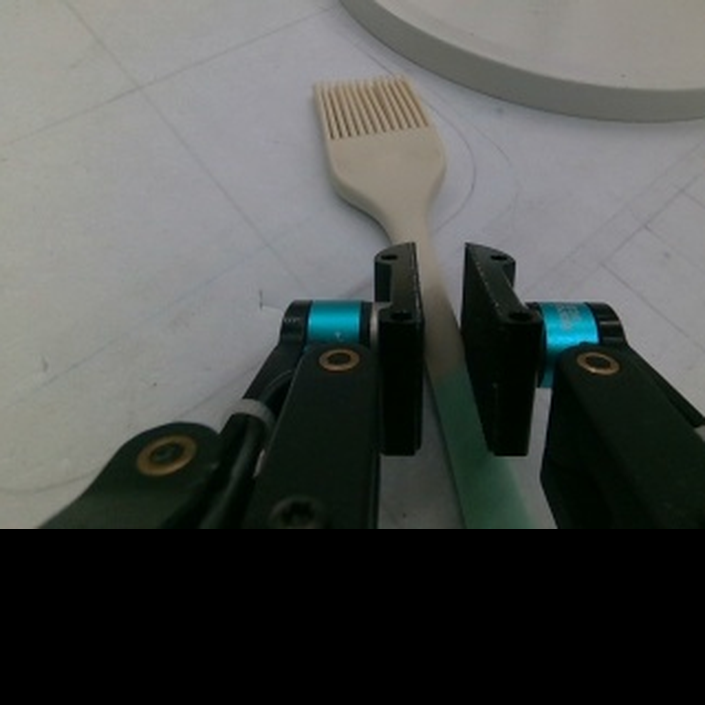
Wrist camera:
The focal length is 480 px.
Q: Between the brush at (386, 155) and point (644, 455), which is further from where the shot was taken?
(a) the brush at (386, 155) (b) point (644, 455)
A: a
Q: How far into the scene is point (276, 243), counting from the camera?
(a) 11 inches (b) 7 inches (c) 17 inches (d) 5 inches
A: d
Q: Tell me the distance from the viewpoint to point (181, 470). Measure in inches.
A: 2 inches
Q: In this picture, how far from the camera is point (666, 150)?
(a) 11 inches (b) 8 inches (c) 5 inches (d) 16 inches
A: c
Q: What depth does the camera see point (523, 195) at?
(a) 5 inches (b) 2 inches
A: a
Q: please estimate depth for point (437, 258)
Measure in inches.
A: 4 inches
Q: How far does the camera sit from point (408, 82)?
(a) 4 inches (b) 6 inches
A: b
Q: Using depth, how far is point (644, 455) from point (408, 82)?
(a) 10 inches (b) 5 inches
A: b
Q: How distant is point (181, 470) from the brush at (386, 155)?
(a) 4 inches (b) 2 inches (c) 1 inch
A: a
